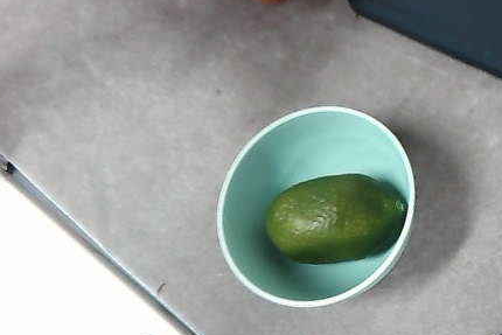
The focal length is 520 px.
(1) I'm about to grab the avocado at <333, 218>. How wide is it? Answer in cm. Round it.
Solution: 5 centimetres
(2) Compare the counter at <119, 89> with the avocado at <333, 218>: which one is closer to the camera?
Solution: The avocado is closest.
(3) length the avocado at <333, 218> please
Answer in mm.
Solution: Maybe 84 millimetres.
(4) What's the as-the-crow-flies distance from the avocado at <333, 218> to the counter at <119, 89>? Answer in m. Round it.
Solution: It's about 0.27 metres.
